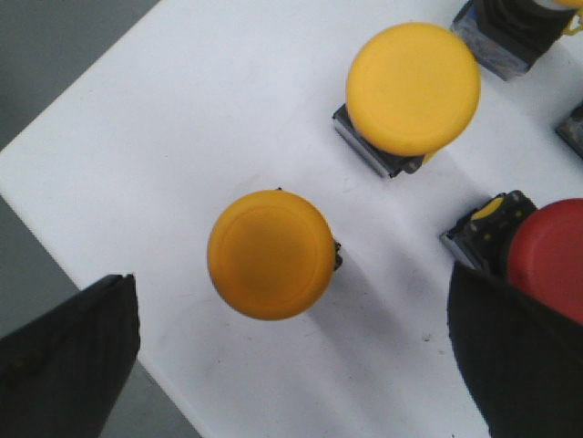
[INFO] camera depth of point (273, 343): 20.2 cm.
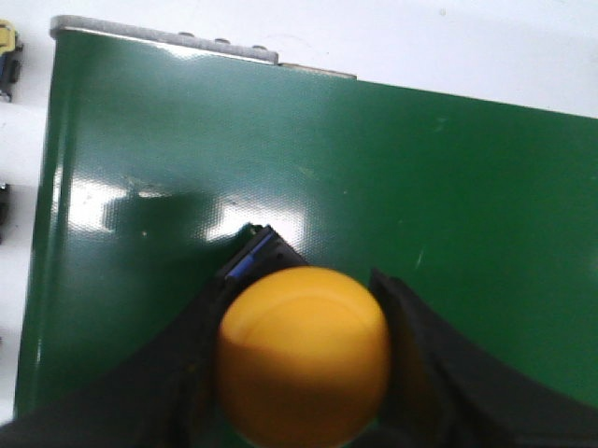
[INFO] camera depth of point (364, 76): 26.0 cm.
